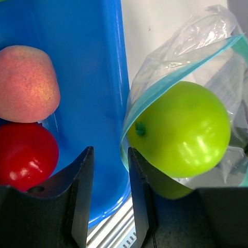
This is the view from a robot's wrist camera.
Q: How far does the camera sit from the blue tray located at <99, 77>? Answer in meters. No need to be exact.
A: Approximately 0.19 meters.
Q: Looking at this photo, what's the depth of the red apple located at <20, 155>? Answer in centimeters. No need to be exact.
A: Approximately 19 centimeters.
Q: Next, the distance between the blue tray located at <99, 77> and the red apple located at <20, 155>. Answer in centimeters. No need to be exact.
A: Approximately 11 centimeters.
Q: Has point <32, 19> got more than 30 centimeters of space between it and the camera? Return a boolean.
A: False
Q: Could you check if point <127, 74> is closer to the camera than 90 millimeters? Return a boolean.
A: False
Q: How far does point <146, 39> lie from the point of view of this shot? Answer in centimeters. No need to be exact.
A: Approximately 35 centimeters.
